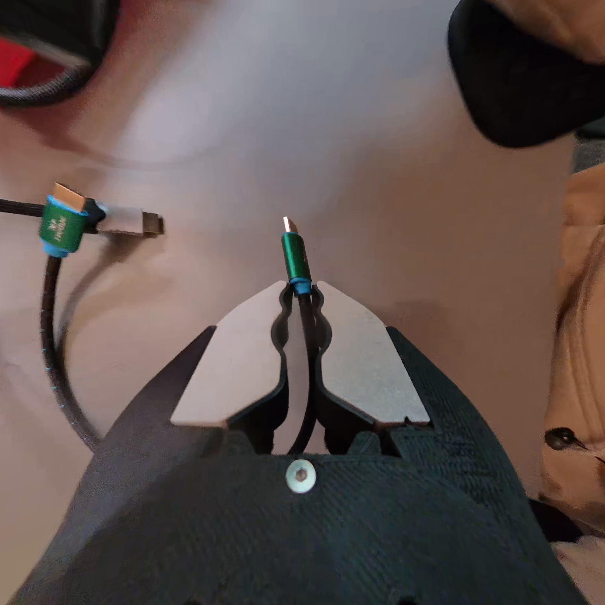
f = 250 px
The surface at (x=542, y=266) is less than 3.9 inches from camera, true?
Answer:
no
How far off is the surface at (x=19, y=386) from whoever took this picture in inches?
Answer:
7.0
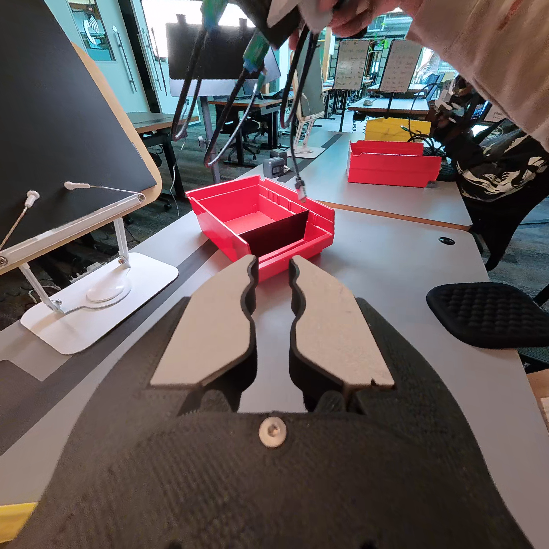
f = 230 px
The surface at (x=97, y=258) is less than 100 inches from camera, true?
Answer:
yes
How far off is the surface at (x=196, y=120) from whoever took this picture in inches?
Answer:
174.1
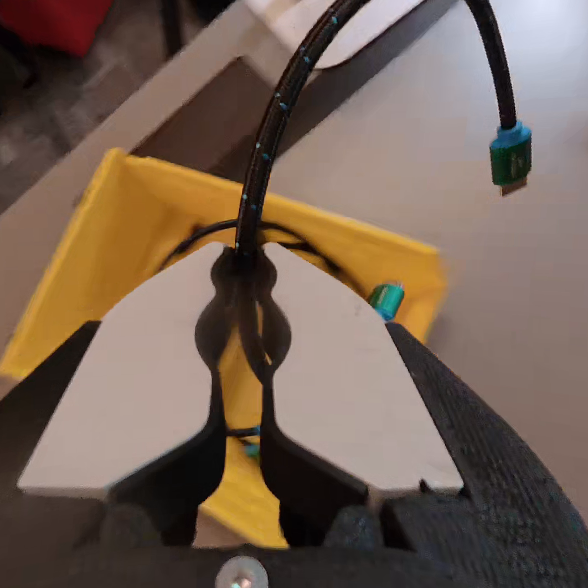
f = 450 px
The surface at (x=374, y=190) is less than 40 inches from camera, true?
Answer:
yes
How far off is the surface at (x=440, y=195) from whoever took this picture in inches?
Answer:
16.0
